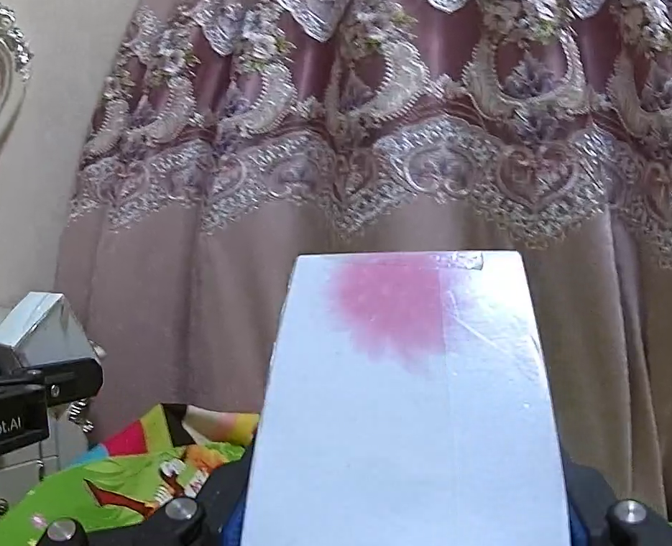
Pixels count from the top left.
Say the depth of the surface at x=408, y=30. (Unit: metres) approx. 0.672 metres
Distance, the surface at x=138, y=379 to the surface at x=426, y=534? (Unit: metres) approx. 0.892 metres
Which is at a greater distance from the camera, the surface at x=179, y=353 or the surface at x=296, y=506? the surface at x=179, y=353
Not the pixel distance, the real one: how far is the surface at x=408, y=30 from the surface at x=320, y=534? (Unit: metres) approx. 0.769 metres
Determine whether the surface at x=360, y=95 is located at a distance greater than 0.29 metres from the camera. yes
The surface at x=320, y=534 closer than the surface at x=138, y=379? yes
Q: distance between the surface at x=360, y=95 and the surface at x=296, y=506? (Unit: metres) approx. 0.701 metres
